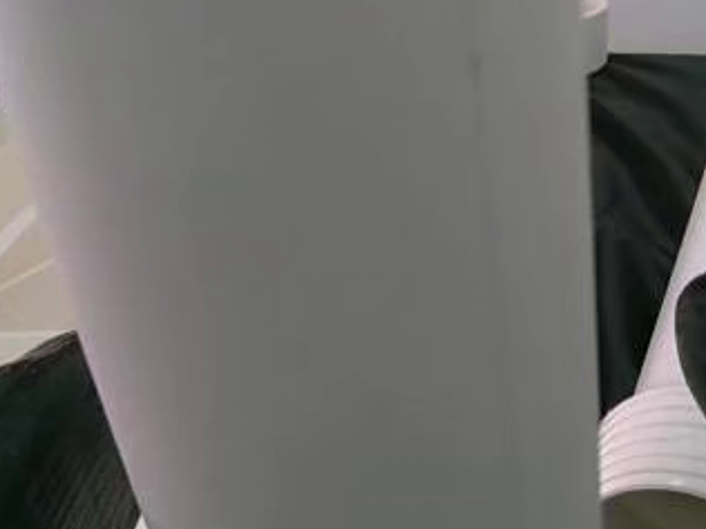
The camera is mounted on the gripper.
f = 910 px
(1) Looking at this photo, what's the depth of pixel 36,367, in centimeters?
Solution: 7.7 centimeters or so.
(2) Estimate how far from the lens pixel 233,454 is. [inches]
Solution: Somewhere near 2.5 inches.
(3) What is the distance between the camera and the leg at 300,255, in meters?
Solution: Approximately 0.058 meters.
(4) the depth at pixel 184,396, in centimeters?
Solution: I'd say 6.3 centimeters.
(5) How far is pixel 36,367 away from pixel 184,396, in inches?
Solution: It comes to 0.8 inches.
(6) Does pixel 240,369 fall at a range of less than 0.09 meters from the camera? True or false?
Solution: True
